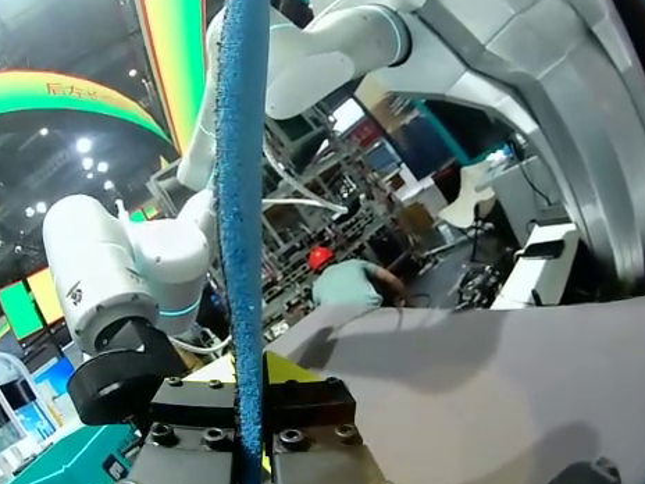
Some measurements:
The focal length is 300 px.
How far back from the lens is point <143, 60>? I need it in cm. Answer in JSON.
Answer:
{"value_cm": 373}
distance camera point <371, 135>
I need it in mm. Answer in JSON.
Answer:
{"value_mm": 5264}
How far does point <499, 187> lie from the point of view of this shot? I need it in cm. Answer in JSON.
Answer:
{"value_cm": 95}
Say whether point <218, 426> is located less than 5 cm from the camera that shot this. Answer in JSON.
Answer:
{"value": false}
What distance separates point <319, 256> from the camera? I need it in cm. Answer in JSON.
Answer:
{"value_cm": 253}
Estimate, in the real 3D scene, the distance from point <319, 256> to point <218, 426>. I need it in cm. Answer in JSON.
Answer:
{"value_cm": 247}
